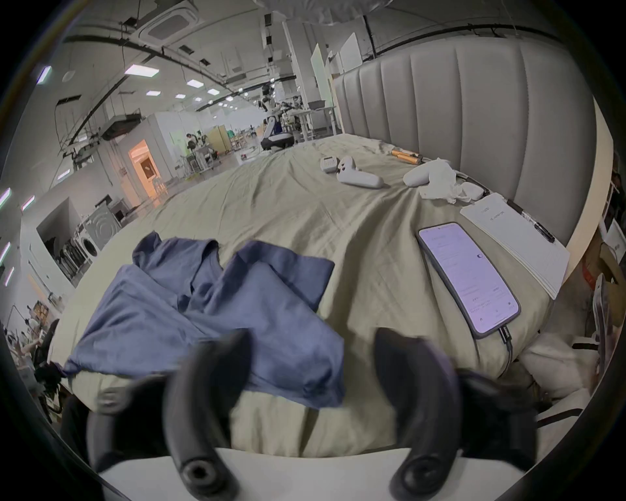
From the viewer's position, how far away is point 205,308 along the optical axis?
20.5 cm

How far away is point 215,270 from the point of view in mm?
265

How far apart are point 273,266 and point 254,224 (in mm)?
147

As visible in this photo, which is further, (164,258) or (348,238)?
(164,258)

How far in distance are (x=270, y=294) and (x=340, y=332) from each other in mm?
85

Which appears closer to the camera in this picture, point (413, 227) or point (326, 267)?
point (326, 267)

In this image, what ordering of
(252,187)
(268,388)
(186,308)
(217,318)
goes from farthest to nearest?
(252,187) > (186,308) > (217,318) > (268,388)

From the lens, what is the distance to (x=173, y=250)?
34.1cm

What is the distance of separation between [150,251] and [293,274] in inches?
17.02

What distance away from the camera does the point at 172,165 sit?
501.0cm

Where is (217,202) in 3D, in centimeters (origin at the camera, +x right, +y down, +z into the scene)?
(-29.5, -14.8, 51.0)

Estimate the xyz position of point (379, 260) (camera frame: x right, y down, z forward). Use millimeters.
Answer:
(81, 12, 216)

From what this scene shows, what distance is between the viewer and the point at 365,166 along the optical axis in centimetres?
44.9

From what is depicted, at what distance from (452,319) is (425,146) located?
0.495 m

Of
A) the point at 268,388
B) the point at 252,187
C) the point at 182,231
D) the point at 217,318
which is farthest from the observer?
the point at 252,187

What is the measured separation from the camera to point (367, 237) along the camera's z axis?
24.7 centimetres

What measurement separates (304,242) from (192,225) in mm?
357

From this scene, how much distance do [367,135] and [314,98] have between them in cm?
534.3

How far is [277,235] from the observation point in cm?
30.0

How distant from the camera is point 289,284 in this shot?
0.701ft

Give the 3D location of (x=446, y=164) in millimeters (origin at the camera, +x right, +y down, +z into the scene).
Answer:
(246, -159, 260)

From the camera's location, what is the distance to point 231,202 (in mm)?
477

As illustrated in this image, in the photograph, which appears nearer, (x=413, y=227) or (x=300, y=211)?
(x=413, y=227)
